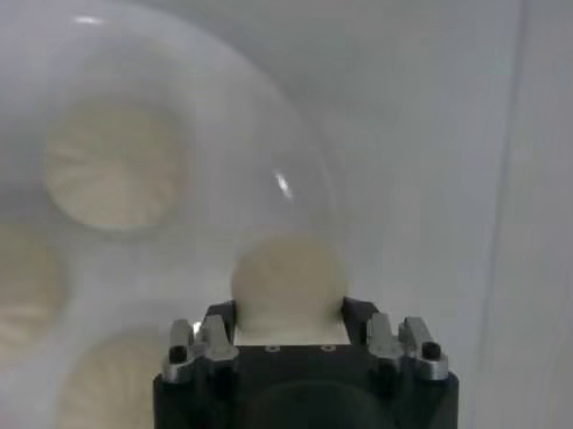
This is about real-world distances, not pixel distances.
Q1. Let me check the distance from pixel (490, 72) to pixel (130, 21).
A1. About 0.337 m apart.

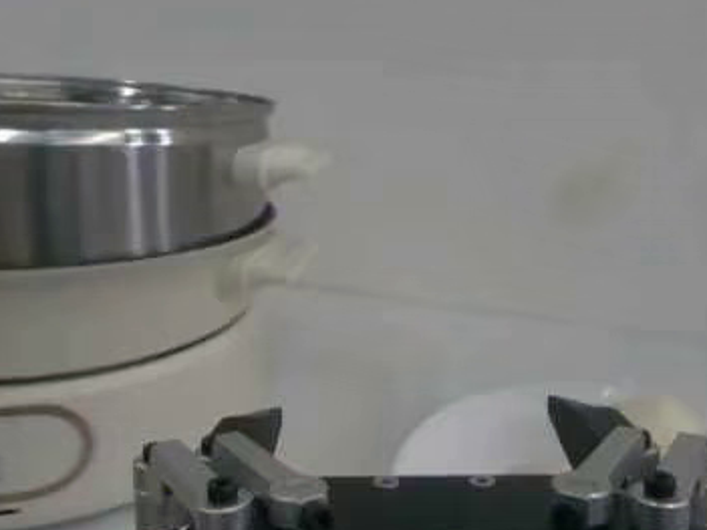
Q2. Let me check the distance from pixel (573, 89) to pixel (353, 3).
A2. About 0.234 m apart.

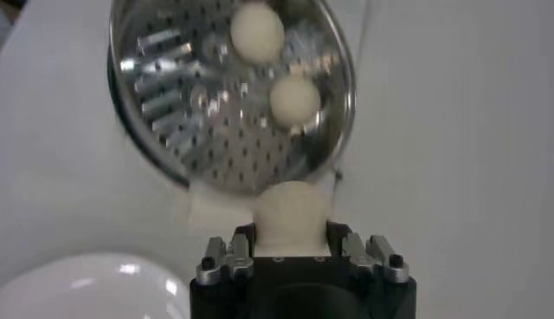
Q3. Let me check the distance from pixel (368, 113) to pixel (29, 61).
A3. About 0.600 m apart.

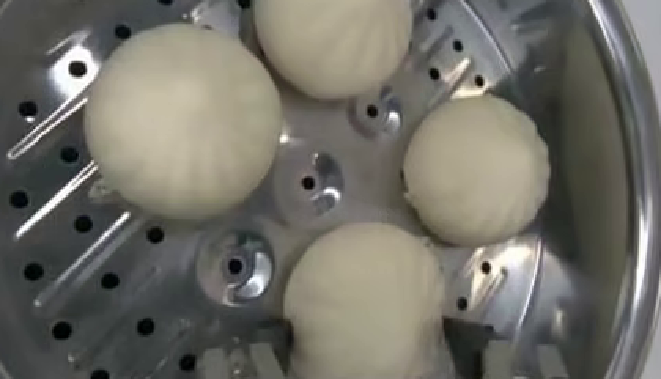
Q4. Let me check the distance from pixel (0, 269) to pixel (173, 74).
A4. About 0.098 m apart.

